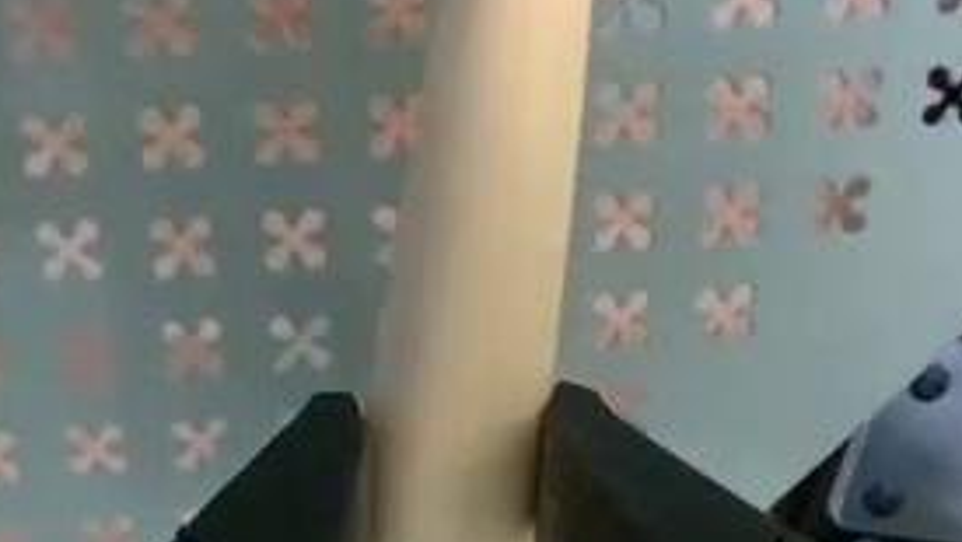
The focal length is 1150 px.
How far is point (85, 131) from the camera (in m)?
0.111
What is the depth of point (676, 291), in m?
0.120
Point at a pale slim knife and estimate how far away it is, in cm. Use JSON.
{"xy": [474, 316], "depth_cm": 10.0}
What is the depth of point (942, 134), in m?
0.116
